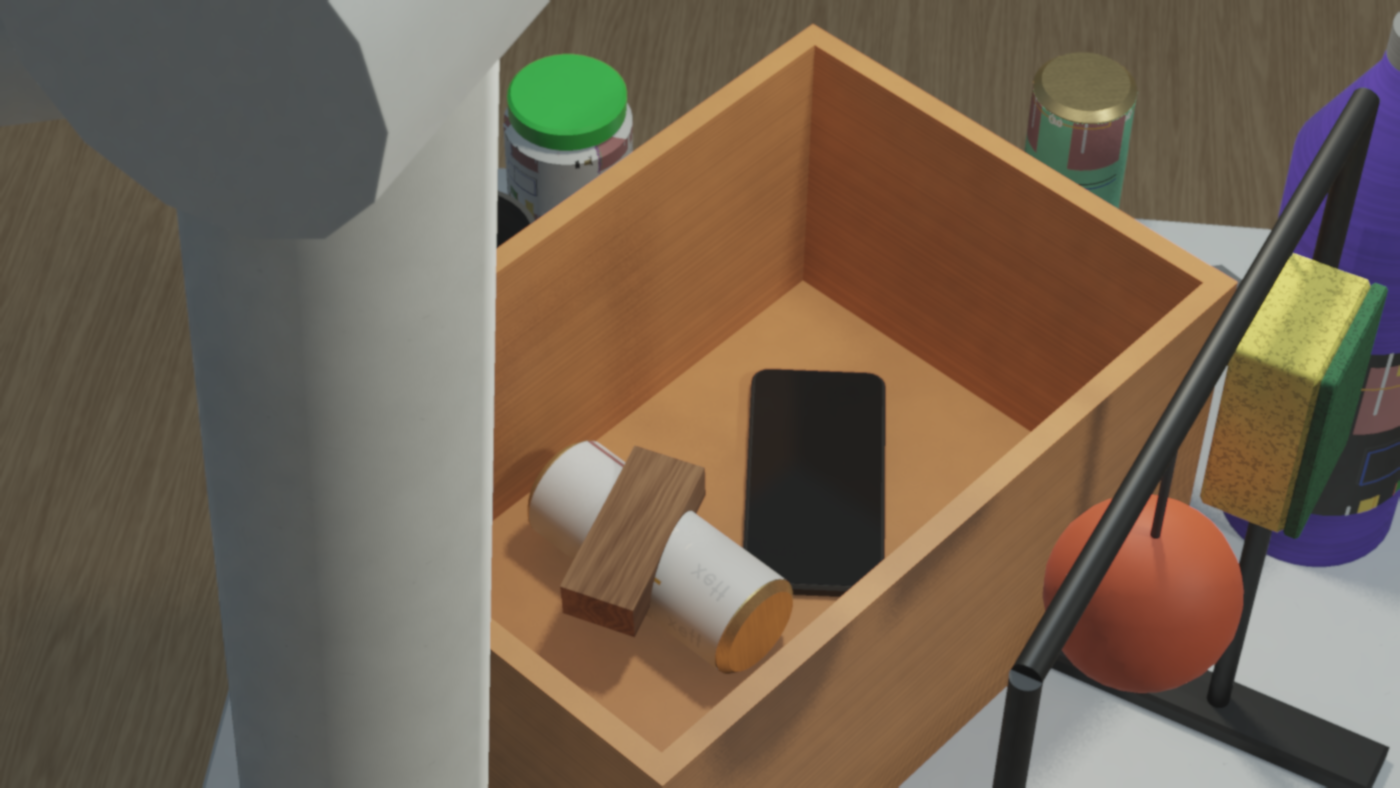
Input: What distance is there between the block at [631, 540] and the point at [192, 646]?
[A] 0.41 m
[B] 0.99 m
[C] 0.64 m
Output: B
Input: Please tell me the depth of the point at [575, 729] as seen from the camera.
[A] 0.54 m
[B] 1.13 m
Output: B
Input: What's the z-distance of the block at [631, 540] from the camera?
[A] 2.89 m
[B] 0.61 m
[C] 1.33 m
[D] 0.28 m
Output: C
Input: How far is the can at [691, 571] away from the ball at [1153, 600]?
[A] 0.38 m
[B] 0.67 m
Output: A
Input: Please report the distance between the lens and the can at [691, 571].
[A] 1.89 m
[B] 2.70 m
[C] 1.32 m
Output: C
